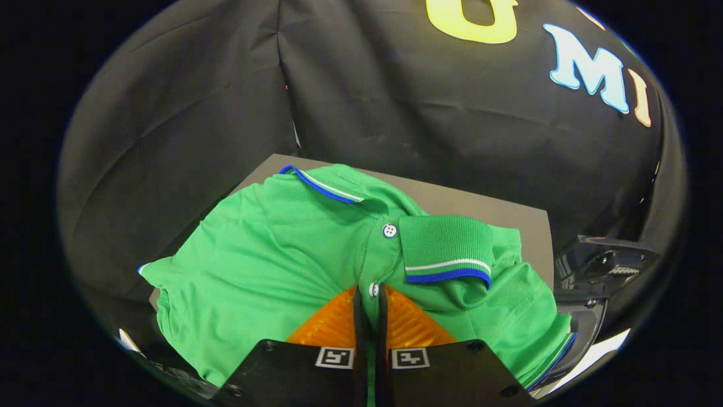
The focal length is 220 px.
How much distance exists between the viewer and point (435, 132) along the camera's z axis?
25.88 inches

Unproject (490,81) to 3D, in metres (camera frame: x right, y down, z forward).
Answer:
(0.376, -0.423, 0.465)

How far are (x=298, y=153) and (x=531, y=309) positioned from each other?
2.658 feet

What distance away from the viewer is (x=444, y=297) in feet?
0.392

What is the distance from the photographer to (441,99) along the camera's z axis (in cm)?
56.8

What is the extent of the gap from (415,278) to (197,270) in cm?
20.5

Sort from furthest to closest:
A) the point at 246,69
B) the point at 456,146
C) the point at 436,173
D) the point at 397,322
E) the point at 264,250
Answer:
1. the point at 436,173
2. the point at 456,146
3. the point at 246,69
4. the point at 264,250
5. the point at 397,322

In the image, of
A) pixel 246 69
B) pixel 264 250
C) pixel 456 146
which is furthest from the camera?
pixel 456 146

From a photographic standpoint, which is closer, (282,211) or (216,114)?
(282,211)

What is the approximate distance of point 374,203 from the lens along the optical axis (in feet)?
0.583

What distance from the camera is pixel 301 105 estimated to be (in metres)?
0.656

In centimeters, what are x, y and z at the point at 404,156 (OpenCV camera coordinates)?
(15.5, -19.9, 76.4)

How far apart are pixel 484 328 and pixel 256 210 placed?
0.228 metres

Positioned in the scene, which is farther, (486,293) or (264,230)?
(264,230)

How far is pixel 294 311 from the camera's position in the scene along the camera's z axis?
13.7cm

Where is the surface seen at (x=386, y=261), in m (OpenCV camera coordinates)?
(0.017, 0.046, 0.145)

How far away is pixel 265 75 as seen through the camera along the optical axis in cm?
51.3

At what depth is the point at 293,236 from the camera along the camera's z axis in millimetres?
182

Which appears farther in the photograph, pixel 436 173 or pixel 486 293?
pixel 436 173

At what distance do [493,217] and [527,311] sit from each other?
12.3 centimetres

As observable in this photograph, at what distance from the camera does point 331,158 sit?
842 millimetres

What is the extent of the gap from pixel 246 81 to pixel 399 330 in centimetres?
73.2

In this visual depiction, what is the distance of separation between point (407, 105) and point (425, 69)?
15.4 centimetres
